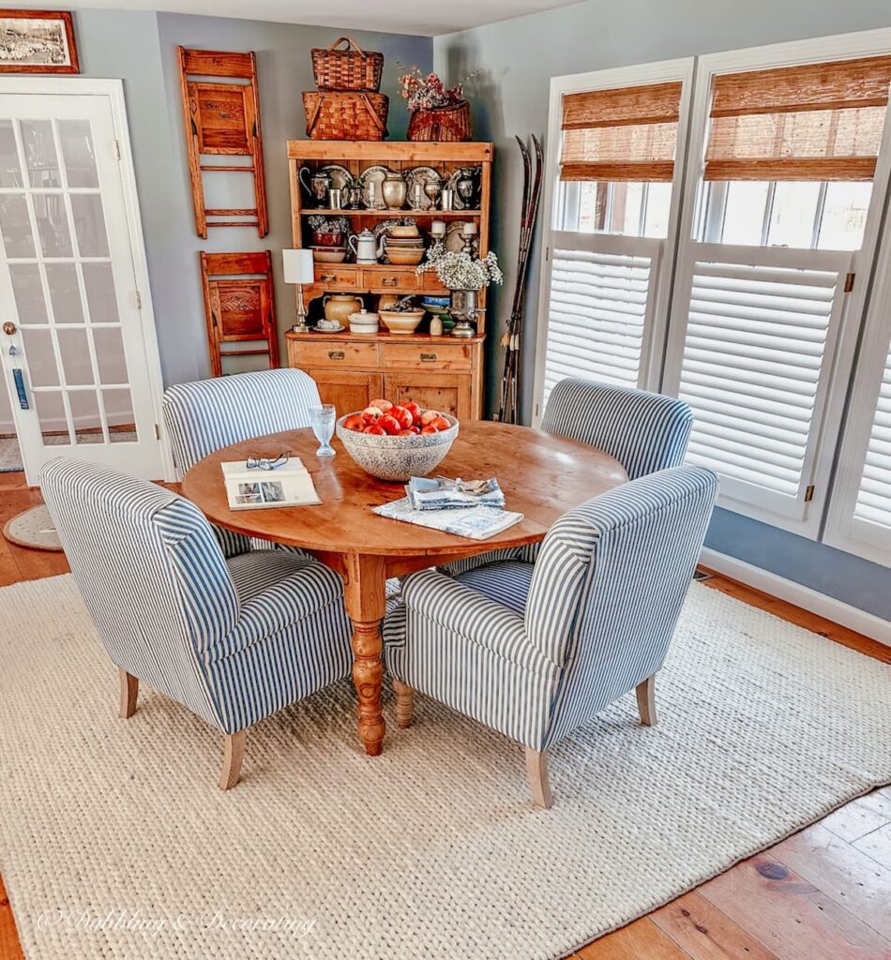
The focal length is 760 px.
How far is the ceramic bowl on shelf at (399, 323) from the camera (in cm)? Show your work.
Endpoints: (380, 318), (423, 316)
True size ≈ 24.2 cm
Size in the image = √((423 - 380)² + (318 - 316)²) = 43 px
Depth = focal length × true size / size in the image = 760 × 24.2 / 43 = 427.7 cm
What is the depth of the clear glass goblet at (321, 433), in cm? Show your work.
Endpoints: (323, 404), (323, 457)
True size ≈ 17.2 cm
Size in the image = 457 - 404 = 53 px
Depth = focal length × true size / size in the image = 760 × 17.2 / 53 = 246.6 cm
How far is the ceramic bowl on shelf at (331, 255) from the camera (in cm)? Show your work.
Endpoints: (313, 255), (346, 255)
True size ≈ 18.7 cm
Size in the image = 346 - 313 = 33 px
Depth = focal length × true size / size in the image = 760 × 18.7 / 33 = 430.7 cm
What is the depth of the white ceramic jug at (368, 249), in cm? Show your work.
Endpoints: (366, 228), (366, 265)
True size ≈ 20.5 cm
Size in the image = 265 - 228 = 37 px
Depth = focal length × true size / size in the image = 760 × 20.5 / 37 = 421.1 cm
